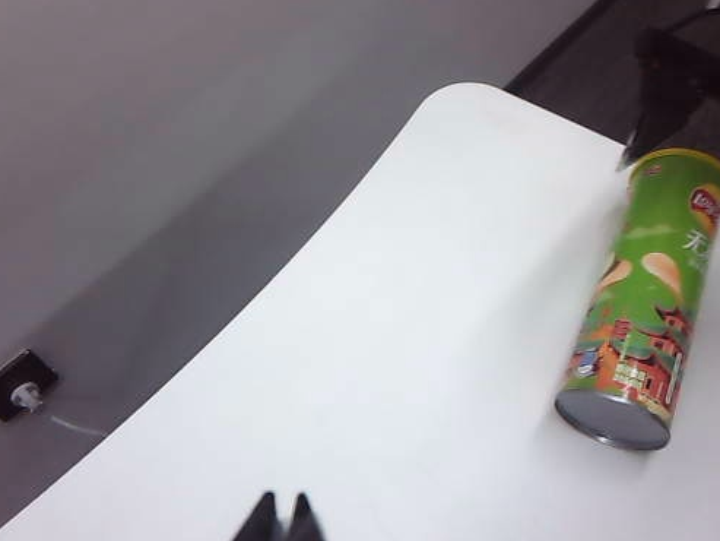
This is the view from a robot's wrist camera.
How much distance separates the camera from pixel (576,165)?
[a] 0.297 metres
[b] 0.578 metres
b
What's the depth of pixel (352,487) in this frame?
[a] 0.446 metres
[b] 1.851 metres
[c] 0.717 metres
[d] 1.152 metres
a
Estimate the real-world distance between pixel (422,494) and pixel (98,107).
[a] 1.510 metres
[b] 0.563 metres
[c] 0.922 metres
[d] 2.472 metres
b
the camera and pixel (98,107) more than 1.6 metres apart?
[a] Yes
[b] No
b
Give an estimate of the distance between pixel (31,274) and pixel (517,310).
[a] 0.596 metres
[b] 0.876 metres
a
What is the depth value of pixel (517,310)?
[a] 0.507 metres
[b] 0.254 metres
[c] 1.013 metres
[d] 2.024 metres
a
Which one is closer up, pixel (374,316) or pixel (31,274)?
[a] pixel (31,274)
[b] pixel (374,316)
b
